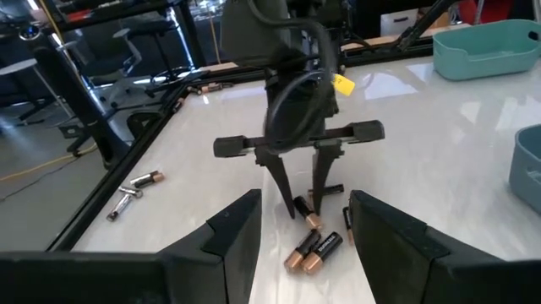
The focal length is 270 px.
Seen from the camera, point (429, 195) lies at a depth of 12.0 inches.
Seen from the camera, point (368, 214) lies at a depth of 3.3 inches.
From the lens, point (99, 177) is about 81.9 inches away.
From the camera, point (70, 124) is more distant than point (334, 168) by 98.7 inches.
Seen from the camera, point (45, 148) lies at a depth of 107.3 inches.
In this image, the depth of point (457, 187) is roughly 12.0 inches.
